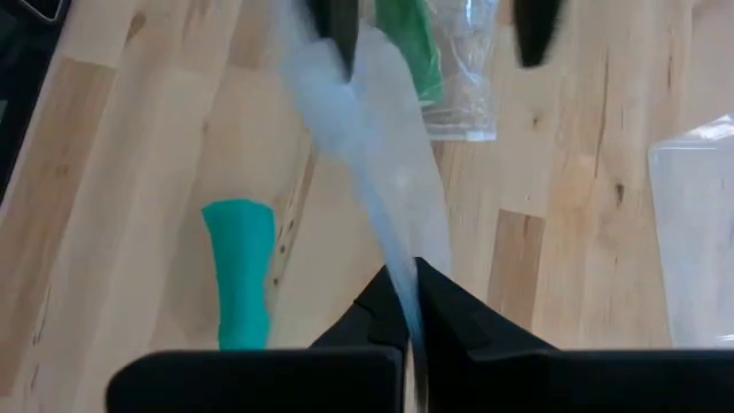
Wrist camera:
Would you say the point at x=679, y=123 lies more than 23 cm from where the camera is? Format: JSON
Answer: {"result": true}
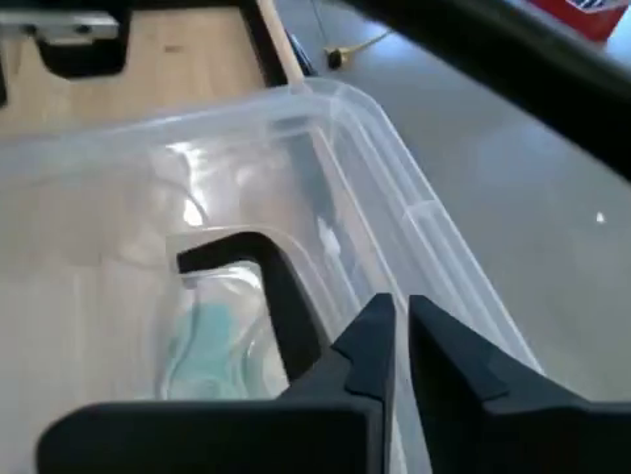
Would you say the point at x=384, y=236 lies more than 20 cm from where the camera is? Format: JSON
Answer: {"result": true}
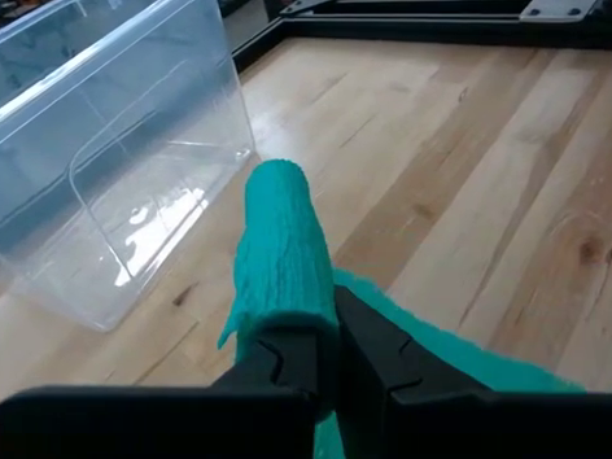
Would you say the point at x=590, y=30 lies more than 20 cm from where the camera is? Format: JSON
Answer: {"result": true}
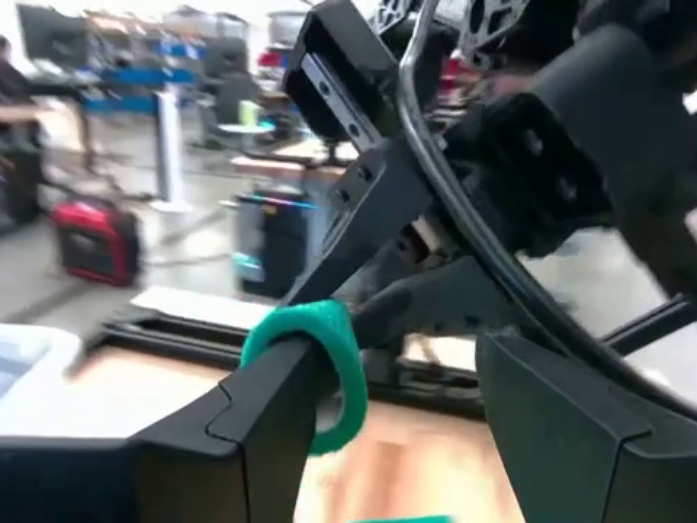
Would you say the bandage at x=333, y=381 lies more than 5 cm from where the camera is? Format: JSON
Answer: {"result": true}
